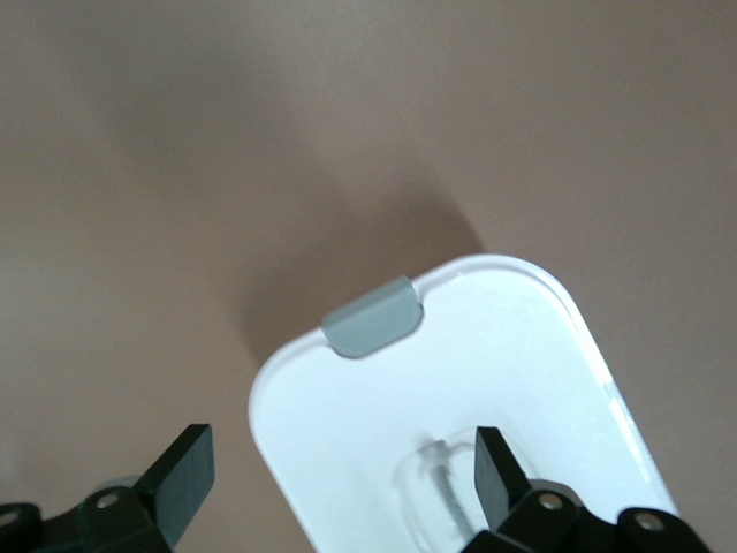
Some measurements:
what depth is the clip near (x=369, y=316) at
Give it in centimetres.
28.0
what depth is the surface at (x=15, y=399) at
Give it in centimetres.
49.5
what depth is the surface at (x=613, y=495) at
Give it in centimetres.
29.5
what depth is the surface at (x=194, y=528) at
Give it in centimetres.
50.3
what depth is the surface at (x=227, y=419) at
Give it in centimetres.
47.8
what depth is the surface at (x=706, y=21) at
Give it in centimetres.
38.2
